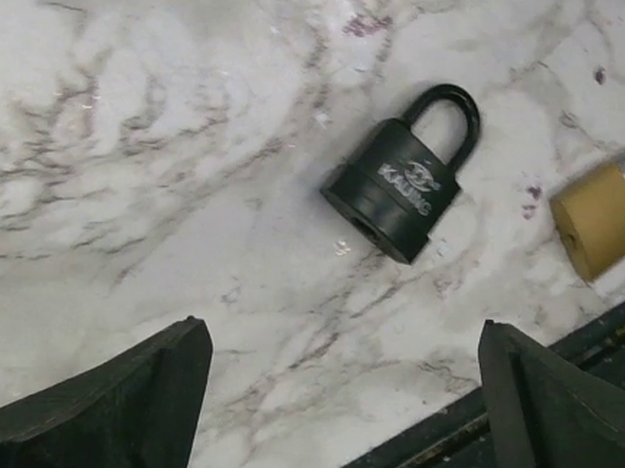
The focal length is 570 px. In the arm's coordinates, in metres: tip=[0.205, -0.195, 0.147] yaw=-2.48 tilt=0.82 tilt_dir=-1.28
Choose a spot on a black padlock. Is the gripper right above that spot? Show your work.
Black padlock: pixel (390, 190)
Where the gripper would land: (255, 269)
Gap right in the picture ≈ 0.058 m
Gap up in the picture ≈ 0.039 m
Picture right, in the arm's axes = (cos(yaw), sin(yaw)) = (cos(-2.48), sin(-2.48)) = (-0.789, -0.614)
Picture up, in the arm's axes = (-sin(yaw), cos(yaw)) = (0.614, -0.789)
Move = gap right × picture right + gap up × picture up = 0.058 × (-0.789, -0.614) + 0.039 × (0.614, -0.789) = (-0.022, -0.066) m
New position = tip + move = (0.205, -0.195) + (-0.022, -0.066) = (0.183, -0.261) m
Distance to move = √((-0.022)² + (-0.066)²) = 0.070 m
Lined up (within 0.02 m)? 0.070 ≥ 0.02, so no
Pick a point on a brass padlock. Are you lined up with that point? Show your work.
Brass padlock: pixel (599, 221)
Where the gripper would land: (255, 269)
Gap right in the picture ≈ 0.193 m
Gap up in the picture ≈ 0.022 m
Picture right, in the arm's axes = (cos(yaw), sin(yaw)) = (cos(-2.48), sin(-2.48)) = (-0.789, -0.614)
Picture up, in the arm's axes = (-sin(yaw), cos(yaw)) = (0.614, -0.789)
Move = gap right × picture right + gap up × picture up = 0.193 × (-0.789, -0.614) + 0.022 × (0.614, -0.789) = (-0.139, -0.136) m
New position = tip + move = (0.205, -0.195) + (-0.139, -0.136) = (0.066, -0.331) m
Distance to move = √((-0.139)² + (-0.136)²) = 0.194 m
Lined up (within 0.02 m)? 0.194 ≥ 0.02, so no
